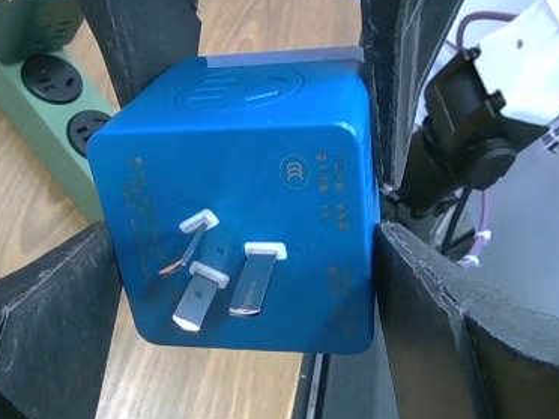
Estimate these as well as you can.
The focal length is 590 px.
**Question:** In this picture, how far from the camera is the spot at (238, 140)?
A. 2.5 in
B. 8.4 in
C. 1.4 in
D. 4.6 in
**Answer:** D

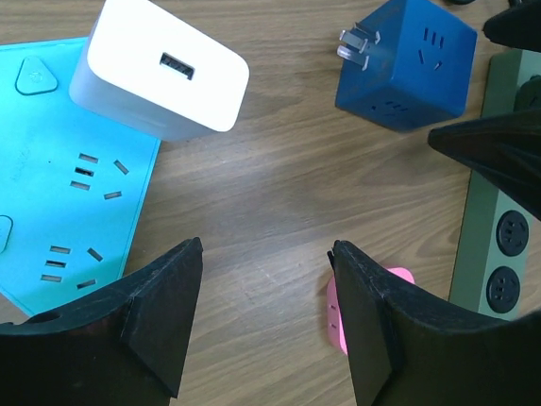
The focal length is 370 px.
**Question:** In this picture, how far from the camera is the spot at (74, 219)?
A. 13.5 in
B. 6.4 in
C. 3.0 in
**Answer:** B

